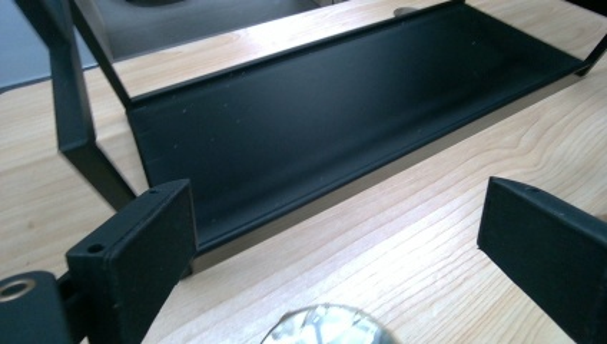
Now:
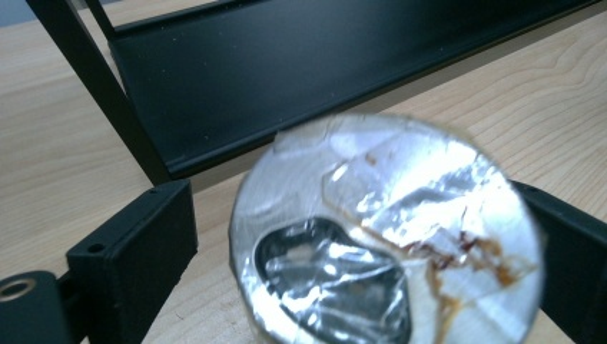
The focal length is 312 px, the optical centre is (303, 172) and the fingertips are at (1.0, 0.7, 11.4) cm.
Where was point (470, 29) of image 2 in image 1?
[446, 108]
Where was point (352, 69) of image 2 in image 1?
[342, 151]
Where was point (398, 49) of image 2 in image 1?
[383, 129]
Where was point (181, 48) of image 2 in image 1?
[190, 120]
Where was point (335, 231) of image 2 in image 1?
out of view
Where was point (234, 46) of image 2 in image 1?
[238, 121]
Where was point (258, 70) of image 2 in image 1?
[259, 149]
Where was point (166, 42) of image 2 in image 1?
[177, 113]
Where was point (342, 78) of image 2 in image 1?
[333, 160]
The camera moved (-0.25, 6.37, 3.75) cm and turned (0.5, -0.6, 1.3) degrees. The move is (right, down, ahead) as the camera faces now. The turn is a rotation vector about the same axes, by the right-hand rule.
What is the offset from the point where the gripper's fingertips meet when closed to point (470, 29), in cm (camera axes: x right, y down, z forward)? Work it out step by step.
Same point in image 1: (446, 108)
Lens distortion: small
Without the rotation = (446, 108) rotated by (-0.5, 0.6, -1.3) degrees = (448, 107)
Disparity in y = 107 − 29 = 78 px
Pixels from centre = 107 − 172 = -65 px
Depth = (focal length × move down − pixels from centre × move ahead) ÷ disparity = (312 × 6.37 − (-65) × 3.75) ÷ 78 = (1987.44 − (-243.75)) ÷ 78 = 2231.19 ÷ 78 = 28.6 cm
Right of the camera = (x − centre x) × depth ÷ focal length = (470 − 303) × 28.6 ÷ 312 = 15.3 cm
Down from the camera = (y − centre y) × depth ÷ focal length = (29 − 172) × 28.6 ÷ 312 = -13.1 cm
Offset = (right, down, depth) − fingertips = (15.3, -13.1, 28.6) − (1.0, 0.7, 11.4) = (14.3, -13.8, 17.2) cm
Between the fingers? no
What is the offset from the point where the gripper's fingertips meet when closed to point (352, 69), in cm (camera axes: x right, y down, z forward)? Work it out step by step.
Same point in image 1: (342, 151)
Lens distortion: small
Without the rotation = (342, 151) rotated by (-0.5, 0.6, -1.3) degrees = (345, 153)
Disparity in y = 153 − 69 = 84 px
Pixels from centre = 153 − 172 = -19 px
Depth = (focal length × move down − pixels from centre × move ahead) ÷ disparity = (312 × 6.37 − (-19) × 3.75) ÷ 84 = (1987.44 − (-71.25)) ÷ 84 = 2058.69 ÷ 84 = 24.5 cm
Right of the camera = (x − centre x) × depth ÷ focal length = (352 − 303) × 24.5 ÷ 312 = 3.8 cm
Down from the camera = (y − centre y) × depth ÷ focal length = (69 − 172) × 24.5 ÷ 312 = -8.1 cm
Offset = (right, down, depth) − fingertips = (3.8, -8.1, 24.5) − (1.0, 0.7, 11.4) = (2.8, -8.8, 13.1) cm
Between the fingers? no
